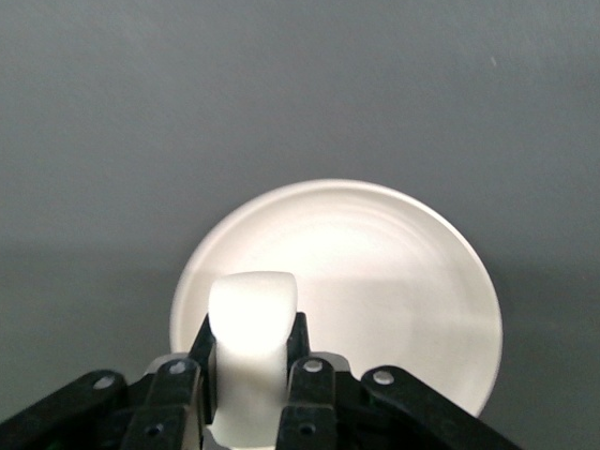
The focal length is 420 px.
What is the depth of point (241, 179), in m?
0.27
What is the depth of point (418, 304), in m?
0.27
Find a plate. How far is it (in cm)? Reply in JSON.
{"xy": [387, 279], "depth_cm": 26.6}
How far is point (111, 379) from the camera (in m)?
0.11
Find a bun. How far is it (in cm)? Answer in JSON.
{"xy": [252, 338], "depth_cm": 13.0}
